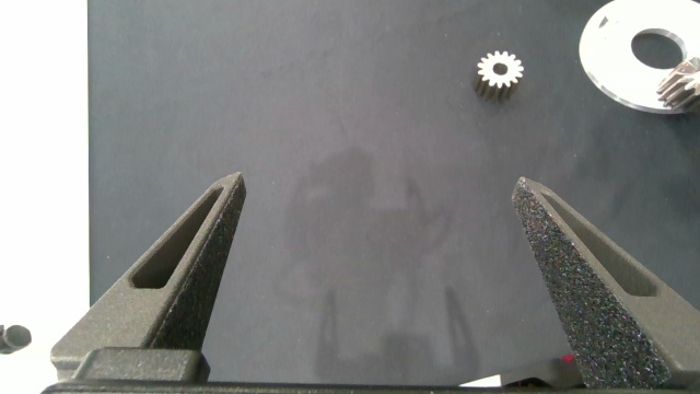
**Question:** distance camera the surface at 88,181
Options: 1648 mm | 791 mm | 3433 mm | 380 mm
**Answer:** 380 mm

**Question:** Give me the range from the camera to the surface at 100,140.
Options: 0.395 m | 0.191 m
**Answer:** 0.395 m

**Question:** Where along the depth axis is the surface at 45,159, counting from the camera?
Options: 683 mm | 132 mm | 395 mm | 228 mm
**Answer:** 395 mm

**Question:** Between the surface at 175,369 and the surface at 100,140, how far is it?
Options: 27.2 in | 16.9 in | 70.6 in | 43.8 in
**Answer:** 16.9 in

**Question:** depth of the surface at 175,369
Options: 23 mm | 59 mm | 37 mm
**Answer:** 59 mm

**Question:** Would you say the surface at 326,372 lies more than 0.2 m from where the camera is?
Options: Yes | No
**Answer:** Yes

